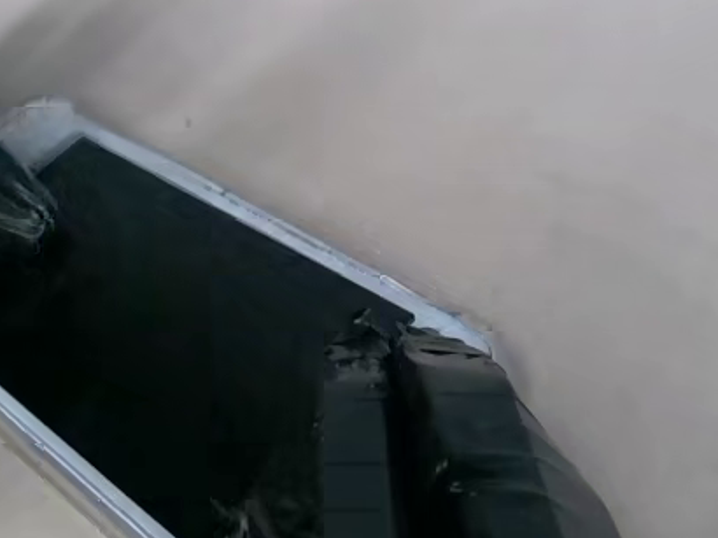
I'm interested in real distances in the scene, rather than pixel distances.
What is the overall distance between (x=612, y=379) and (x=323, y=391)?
54 millimetres

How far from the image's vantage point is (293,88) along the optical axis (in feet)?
0.499

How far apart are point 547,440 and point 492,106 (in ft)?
0.295

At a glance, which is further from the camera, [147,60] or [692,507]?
[147,60]

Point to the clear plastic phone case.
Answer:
[0,402]

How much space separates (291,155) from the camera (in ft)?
0.460

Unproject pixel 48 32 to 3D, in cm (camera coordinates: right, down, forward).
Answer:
(-7.9, -6.0, 17.4)

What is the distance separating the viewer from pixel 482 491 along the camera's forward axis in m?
0.060

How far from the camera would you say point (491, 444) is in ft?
0.212

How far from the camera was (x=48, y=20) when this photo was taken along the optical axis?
0.177 metres

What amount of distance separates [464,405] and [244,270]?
61 mm

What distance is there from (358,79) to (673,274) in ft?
0.246

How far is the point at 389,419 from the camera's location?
70 millimetres

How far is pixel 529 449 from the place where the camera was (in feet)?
0.212

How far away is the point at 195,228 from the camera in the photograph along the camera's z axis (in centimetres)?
12.8

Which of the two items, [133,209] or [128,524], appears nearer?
[128,524]

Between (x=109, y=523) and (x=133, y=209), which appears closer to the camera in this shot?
(x=109, y=523)

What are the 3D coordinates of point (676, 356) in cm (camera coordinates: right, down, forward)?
(4.9, 1.4, 10.9)
